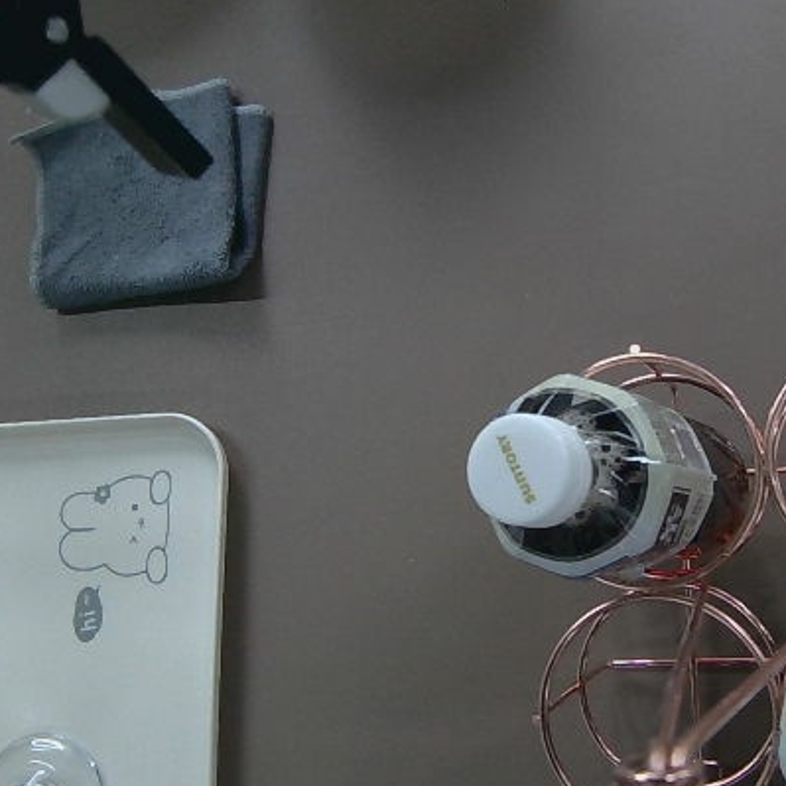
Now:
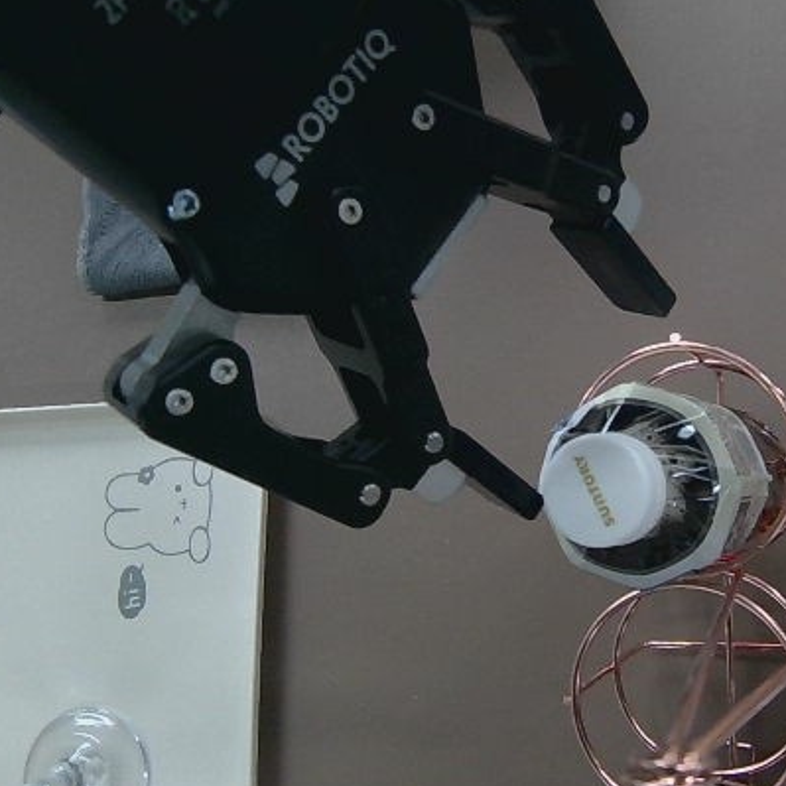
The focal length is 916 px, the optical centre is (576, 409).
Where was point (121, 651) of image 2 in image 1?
[76, 674]
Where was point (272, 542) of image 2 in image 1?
[232, 562]
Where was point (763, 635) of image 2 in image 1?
[731, 646]
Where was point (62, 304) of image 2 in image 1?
[15, 317]
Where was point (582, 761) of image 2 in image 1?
[551, 780]
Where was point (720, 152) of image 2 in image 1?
[686, 162]
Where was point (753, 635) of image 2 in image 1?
[721, 654]
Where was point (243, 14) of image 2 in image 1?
moved
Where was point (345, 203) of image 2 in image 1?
moved
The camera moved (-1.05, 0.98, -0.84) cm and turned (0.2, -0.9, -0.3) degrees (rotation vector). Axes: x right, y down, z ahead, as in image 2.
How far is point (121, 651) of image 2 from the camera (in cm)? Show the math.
Same point in image 1: (76, 674)
Lens distortion: small
Corrected for the turn = (76, 674) rotated by (-0.2, 0.9, 0.3) degrees = (93, 673)
Parallax in x = 93 - 121 = -28 px
Pixels from centre = 93 - 576 = -483 px
Depth = (focal length * move right - pixels from centre * move ahead) / parallax = (916 * (-1.05) - (-483) * (-0.84)) / (-28) = (-961.8 - 405.72) / (-28) = -1367.52 / (-28) = 48.8 cm
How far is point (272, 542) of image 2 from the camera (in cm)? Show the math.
Same point in image 1: (232, 562)
Lens distortion: small
Corrected for the turn = (232, 562) rotated by (-0.2, 0.9, 0.3) degrees = (247, 563)
Parallax in x = 247 - 272 = -25 px
Pixels from centre = 247 - 576 = -329 px
Depth = (focal length * move right - pixels from centre * move ahead) / parallax = (916 * (-1.05) - (-329) * (-0.84)) / (-25) = (-961.8 - 276.36) / (-25) = -1238.16 / (-25) = 49.5 cm
